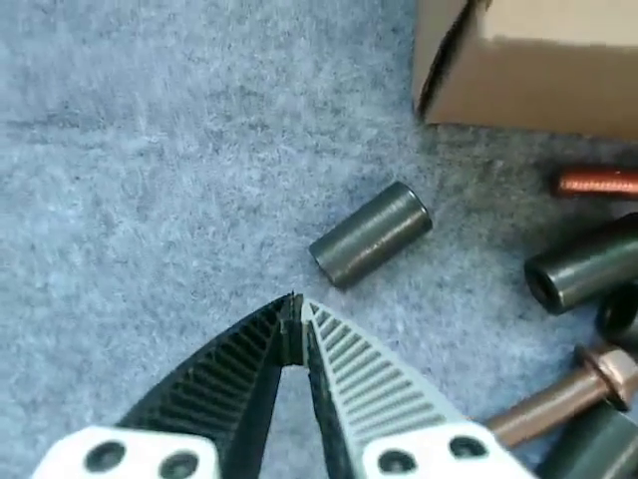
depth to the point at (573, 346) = 134 mm.
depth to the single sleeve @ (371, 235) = 125 mm.
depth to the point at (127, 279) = 143 mm.
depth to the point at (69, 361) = 143 mm.
